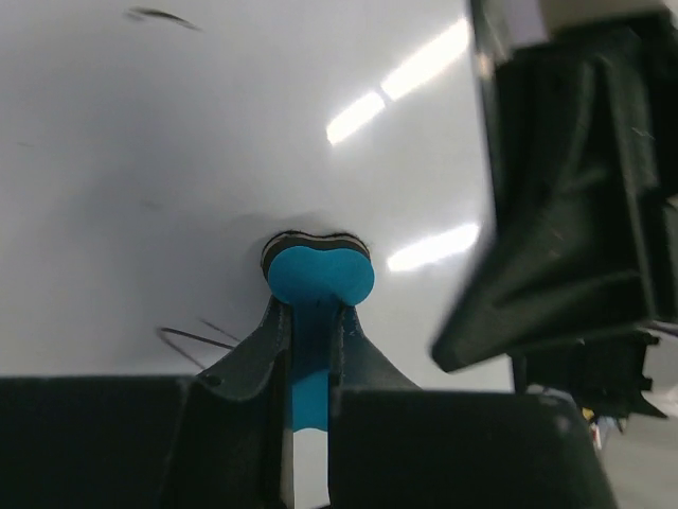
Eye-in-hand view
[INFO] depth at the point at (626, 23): 4.6in.
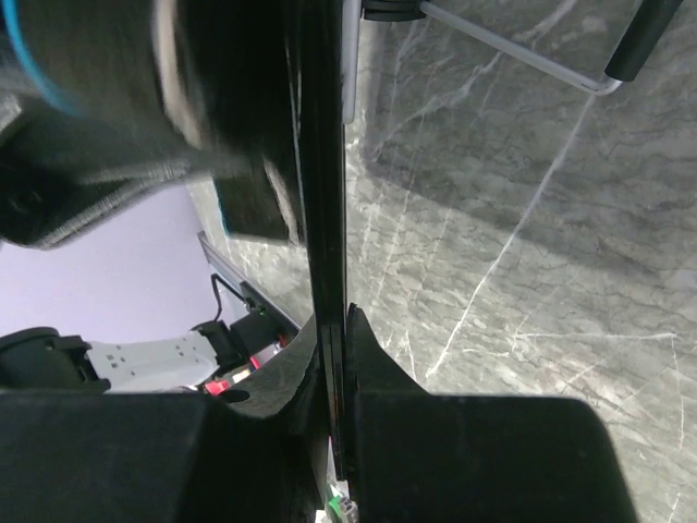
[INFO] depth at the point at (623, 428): 9.2in.
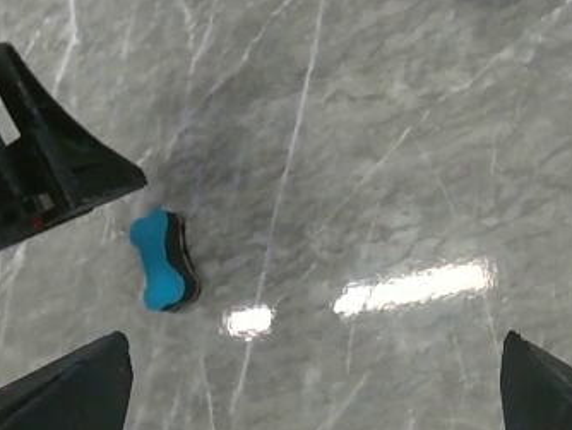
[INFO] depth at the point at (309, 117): 18.5in.
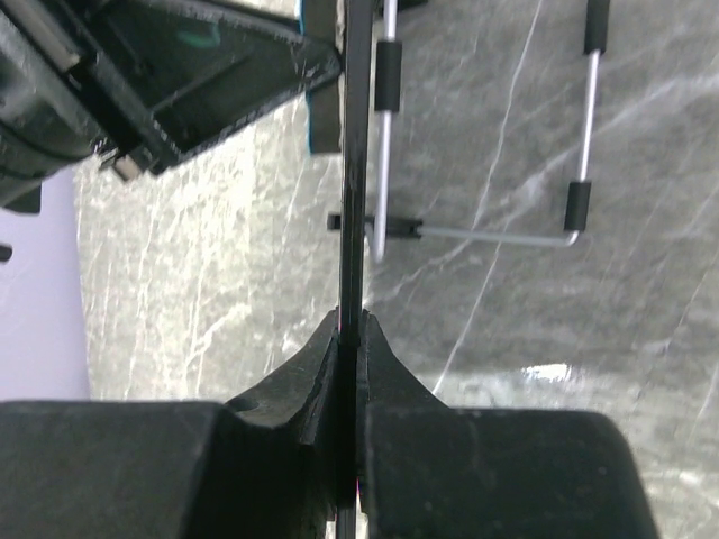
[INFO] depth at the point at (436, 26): 10.9in.
